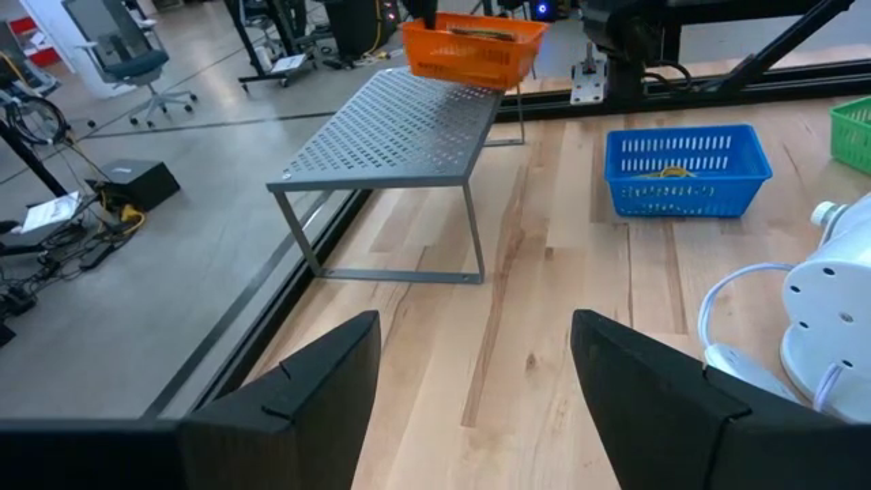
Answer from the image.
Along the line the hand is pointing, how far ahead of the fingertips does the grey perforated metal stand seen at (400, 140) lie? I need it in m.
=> 0.381 metres
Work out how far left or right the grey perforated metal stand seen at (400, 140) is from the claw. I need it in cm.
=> left 5.2 centimetres
